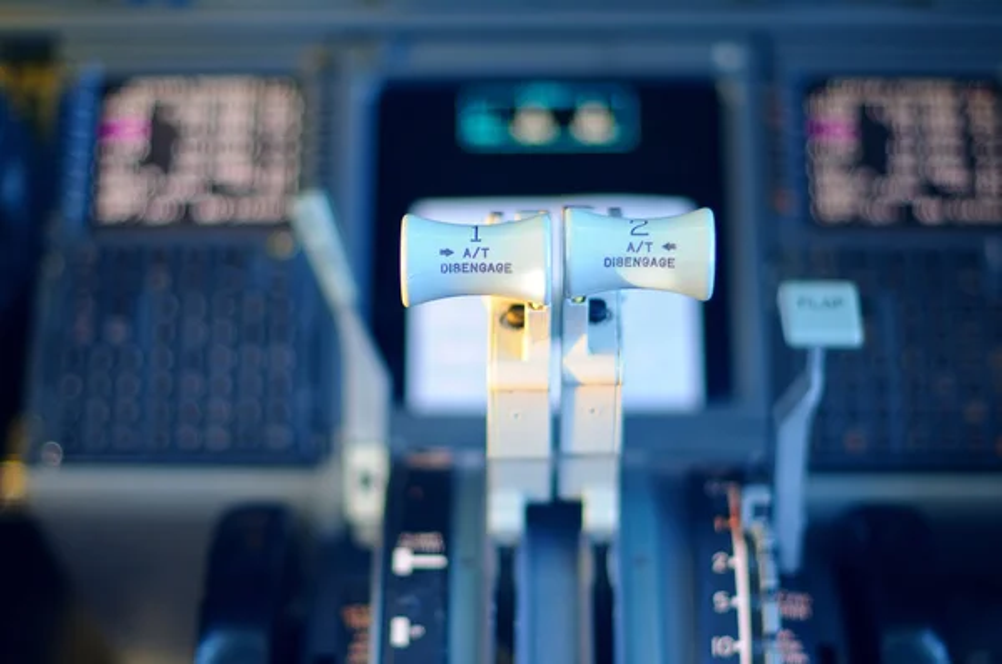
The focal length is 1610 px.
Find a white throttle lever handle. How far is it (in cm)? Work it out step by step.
Pixel: (475, 261)
Edge pixels: (401, 261), (550, 259)
Span in the image = √((550 − 401)² + (261 − 259)²) = 149 px
Actual span ≈ 5.7 cm
Distance = focal length × actual span / span in the image = 1610 × 5.7 / 149 = 61.6 cm
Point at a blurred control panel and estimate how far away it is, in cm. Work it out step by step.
Pixel: (184, 284)
Edge pixels: (177, 461), (191, 77)
Span in the image = √((191 − 177)² + (461 − 77)²) = 384 px
Actual span ≈ 19.7 cm
Distance = focal length × actual span / span in the image = 1610 × 19.7 / 384 = 82.6 cm
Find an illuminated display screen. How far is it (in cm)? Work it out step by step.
Pixel: (640, 316)
Edge pixels: (409, 326), (700, 322)
Span in the image = √((700 − 409)² + (326 − 322)²) = 291 px
Actual span ≈ 14.9 cm
Distance = focal length × actual span / span in the image = 1610 × 14.9 / 291 = 82.4 cm
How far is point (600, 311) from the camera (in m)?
0.66
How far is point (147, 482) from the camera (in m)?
0.81
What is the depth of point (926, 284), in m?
0.82
